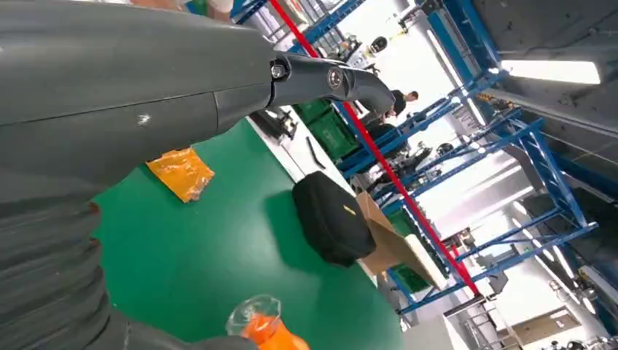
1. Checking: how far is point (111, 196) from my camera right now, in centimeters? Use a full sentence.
The estimated depth of point (111, 196) from the camera is 39.6cm.
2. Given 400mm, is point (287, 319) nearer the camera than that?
No.
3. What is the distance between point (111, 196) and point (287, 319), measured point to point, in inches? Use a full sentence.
Taking depth into account, point (111, 196) and point (287, 319) are 13.2in apart.
